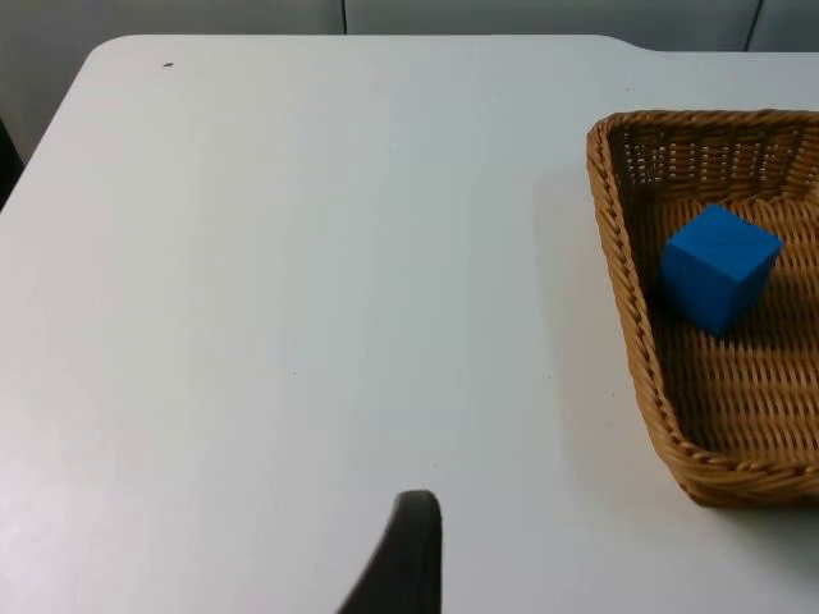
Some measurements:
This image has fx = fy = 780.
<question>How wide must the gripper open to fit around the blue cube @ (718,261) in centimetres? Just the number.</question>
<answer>6.7</answer>
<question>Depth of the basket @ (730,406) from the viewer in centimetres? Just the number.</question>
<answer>46.5</answer>
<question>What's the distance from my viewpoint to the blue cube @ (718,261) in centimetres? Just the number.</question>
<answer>46.6</answer>
